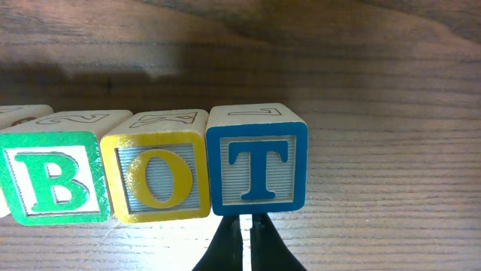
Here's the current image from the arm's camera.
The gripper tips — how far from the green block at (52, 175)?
approx. 6.3 cm
